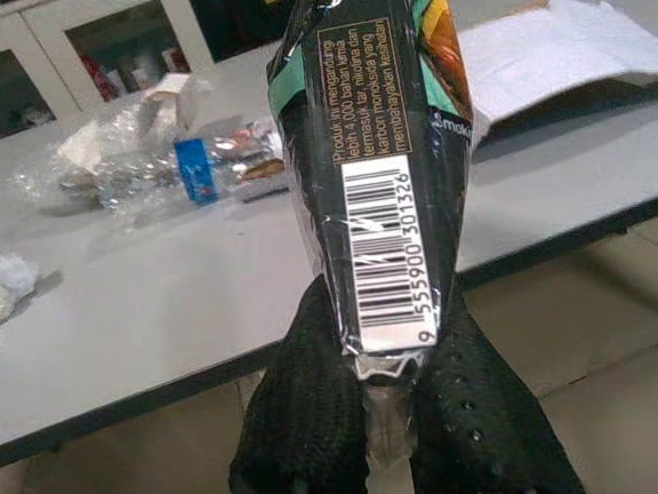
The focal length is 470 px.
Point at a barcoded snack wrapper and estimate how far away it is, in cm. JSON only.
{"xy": [370, 102], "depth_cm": 7.8}
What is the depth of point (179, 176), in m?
0.359
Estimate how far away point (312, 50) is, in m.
0.084
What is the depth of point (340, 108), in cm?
7.9
